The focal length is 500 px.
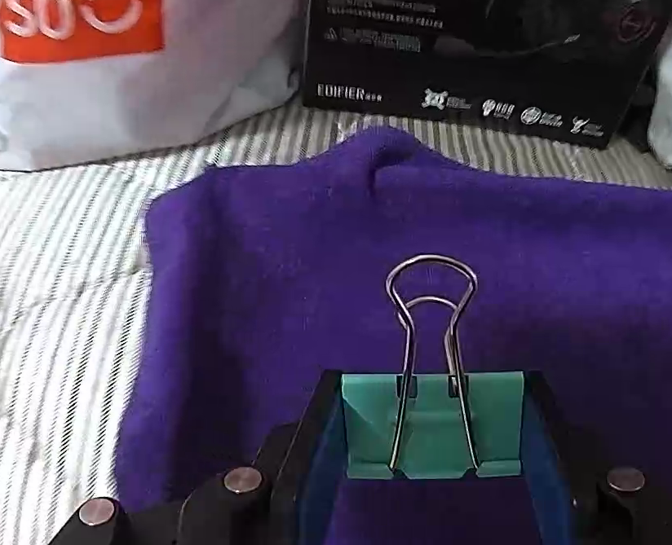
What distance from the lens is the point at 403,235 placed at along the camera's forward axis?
220mm

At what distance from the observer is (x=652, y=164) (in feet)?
0.974

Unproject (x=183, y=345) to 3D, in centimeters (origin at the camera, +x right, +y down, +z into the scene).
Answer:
(-5.3, 2.5, 16.5)

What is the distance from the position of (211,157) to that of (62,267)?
10.2cm

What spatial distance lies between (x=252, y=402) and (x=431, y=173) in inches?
4.83

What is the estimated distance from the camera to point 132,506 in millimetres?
123

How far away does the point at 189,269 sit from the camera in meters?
0.183

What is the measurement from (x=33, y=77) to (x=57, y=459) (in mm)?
165

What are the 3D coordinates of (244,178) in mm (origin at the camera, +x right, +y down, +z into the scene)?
(-39, -39, 207)

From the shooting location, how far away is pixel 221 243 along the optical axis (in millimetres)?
199

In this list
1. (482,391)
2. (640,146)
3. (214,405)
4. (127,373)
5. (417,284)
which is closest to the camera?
(482,391)

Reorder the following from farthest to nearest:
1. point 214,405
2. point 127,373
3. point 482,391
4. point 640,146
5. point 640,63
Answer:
point 640,146, point 640,63, point 127,373, point 214,405, point 482,391

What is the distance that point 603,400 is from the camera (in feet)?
0.602

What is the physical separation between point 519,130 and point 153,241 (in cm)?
22.9

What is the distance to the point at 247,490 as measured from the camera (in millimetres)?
75

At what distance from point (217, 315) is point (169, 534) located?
118 millimetres

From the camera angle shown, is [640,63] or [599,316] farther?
[640,63]

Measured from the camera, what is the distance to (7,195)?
24.7cm

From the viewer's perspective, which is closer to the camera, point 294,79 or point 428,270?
point 428,270

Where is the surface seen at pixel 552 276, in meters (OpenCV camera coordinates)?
(0.102, 0.002, 0.222)

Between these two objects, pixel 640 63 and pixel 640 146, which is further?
pixel 640 146

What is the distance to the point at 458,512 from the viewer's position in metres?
0.157

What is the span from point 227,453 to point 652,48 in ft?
1.002
